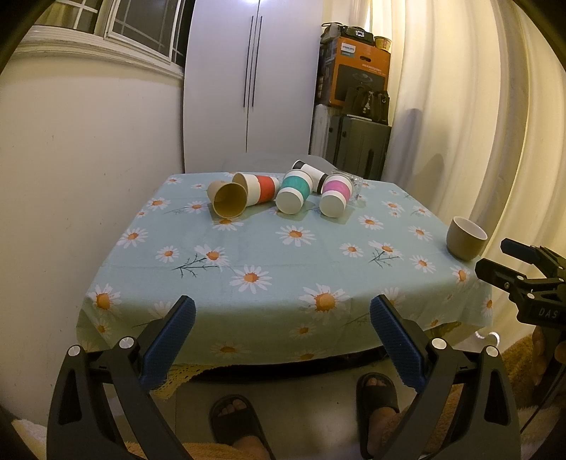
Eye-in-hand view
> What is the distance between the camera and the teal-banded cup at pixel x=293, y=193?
Approximately 16.5 in
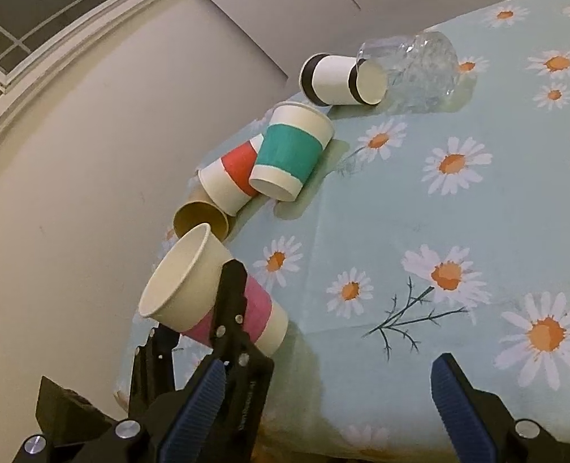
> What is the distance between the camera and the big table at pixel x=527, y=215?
Approximately 7.0 in
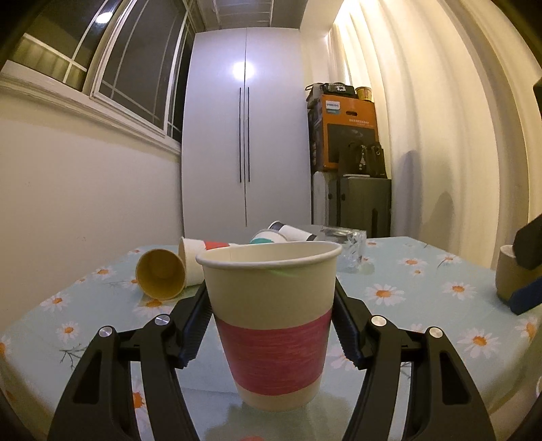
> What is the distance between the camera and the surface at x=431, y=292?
Approximately 8.8 in
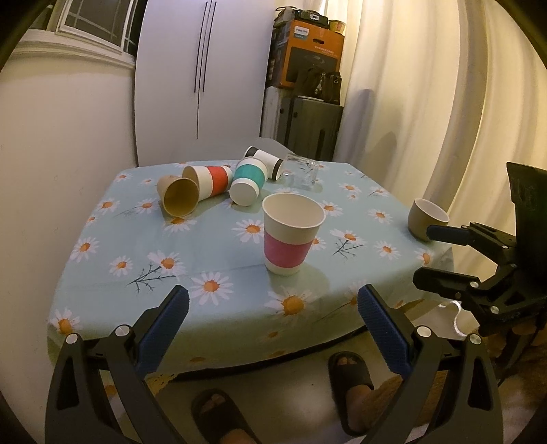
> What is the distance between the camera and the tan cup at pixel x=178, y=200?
Approximately 14.2 in
